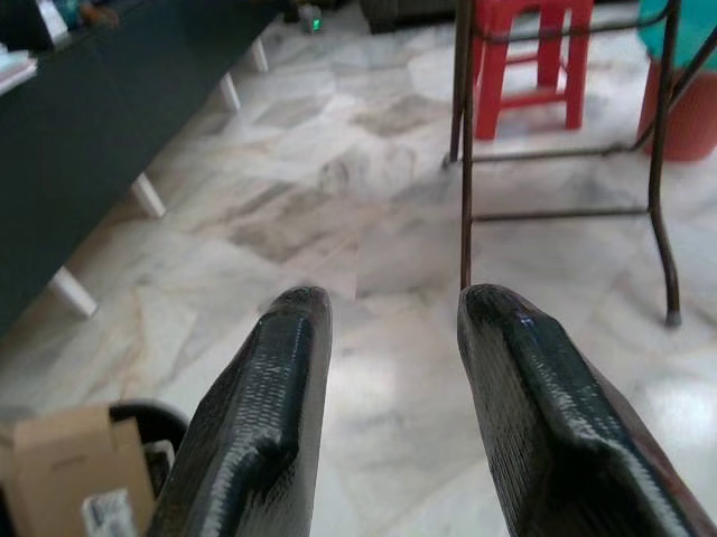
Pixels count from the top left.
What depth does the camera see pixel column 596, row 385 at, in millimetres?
61
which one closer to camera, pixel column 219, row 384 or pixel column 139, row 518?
pixel column 219, row 384
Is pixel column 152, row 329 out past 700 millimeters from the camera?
yes
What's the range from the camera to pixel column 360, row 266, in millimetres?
1141
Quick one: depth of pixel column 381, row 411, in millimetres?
873
